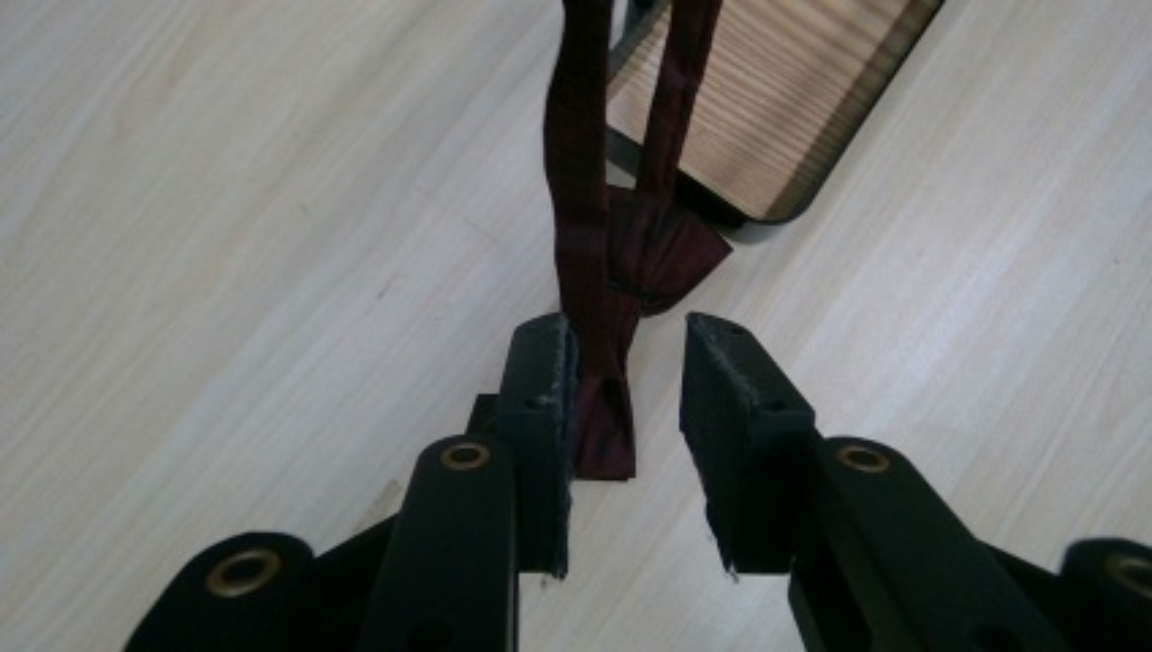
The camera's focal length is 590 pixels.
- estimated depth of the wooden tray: 254mm.
